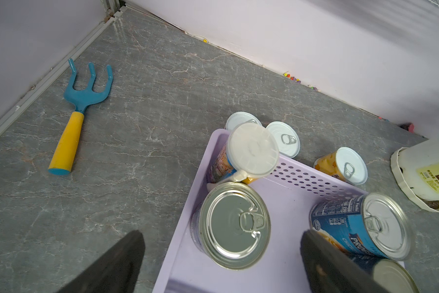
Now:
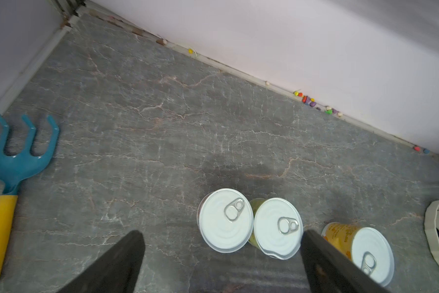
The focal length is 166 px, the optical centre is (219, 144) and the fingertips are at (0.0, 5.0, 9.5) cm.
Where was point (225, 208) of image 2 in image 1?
[243, 124]
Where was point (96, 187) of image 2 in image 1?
[141, 118]
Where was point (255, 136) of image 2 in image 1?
[258, 97]
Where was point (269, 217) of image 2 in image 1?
[274, 133]
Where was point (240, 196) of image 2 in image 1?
[253, 118]
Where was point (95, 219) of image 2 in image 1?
[141, 139]
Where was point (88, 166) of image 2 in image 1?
[134, 104]
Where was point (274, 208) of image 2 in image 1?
[277, 128]
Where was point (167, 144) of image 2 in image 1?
[192, 95]
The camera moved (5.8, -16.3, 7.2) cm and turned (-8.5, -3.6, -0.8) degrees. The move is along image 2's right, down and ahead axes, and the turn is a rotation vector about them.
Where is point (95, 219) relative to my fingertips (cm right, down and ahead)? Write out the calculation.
In image 1: (141, 139)
Lens distortion: small
With the camera's turn undone = (141, 139) rotated by (8.5, 3.6, 0.8) degrees = (153, 114)
Parallax in y = 114 - 219 = -105 px
Pixels from centre = 114 - 144 = -30 px
Depth = (focal length * move down - pixels from centre * move ahead) / parallax = (166 * (-16.3) - (-30) * 7.2) / (-105) = (-2705.8 - (-216)) / (-105) = -2489.8 / (-105) = 23.7 cm
Right of the camera: about -17.8 cm
Down from the camera: about 10.0 cm
Offset = (right, down, depth) - fingertips = (-17.8, 10.0, 23.7) - (0.0, 5.0, 9.5) = (-17.8, 5.0, 14.2) cm
Between the fingers? no
